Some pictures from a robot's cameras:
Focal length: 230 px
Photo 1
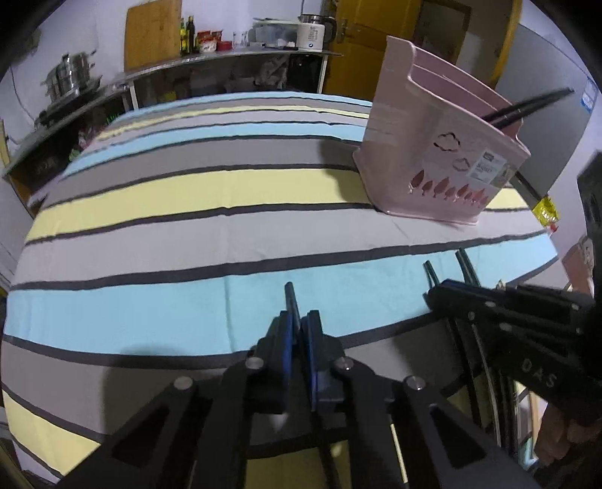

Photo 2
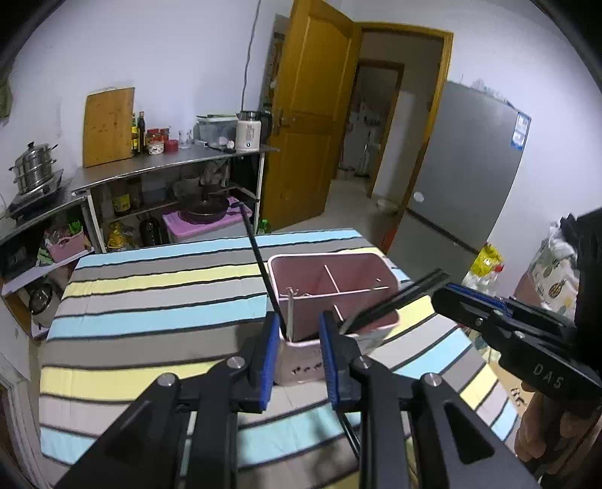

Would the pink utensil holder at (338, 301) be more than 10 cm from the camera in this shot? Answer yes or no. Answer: Yes.
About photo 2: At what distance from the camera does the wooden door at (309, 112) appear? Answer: 145.7 cm.
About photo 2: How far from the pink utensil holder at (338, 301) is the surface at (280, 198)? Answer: Best guess: 158.3 cm.
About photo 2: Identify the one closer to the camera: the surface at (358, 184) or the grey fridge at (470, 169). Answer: Should be the grey fridge at (470, 169).
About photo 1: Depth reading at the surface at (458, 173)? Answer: Somewhere near 14.9 cm.
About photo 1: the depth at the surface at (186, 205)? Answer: Close to 15.9 cm.
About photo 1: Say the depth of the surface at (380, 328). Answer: It's about 12.5 cm away.
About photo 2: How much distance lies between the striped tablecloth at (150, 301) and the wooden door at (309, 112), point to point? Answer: That's roughly 163.8 cm.
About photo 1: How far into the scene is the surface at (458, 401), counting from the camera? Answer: About 10.0 cm.
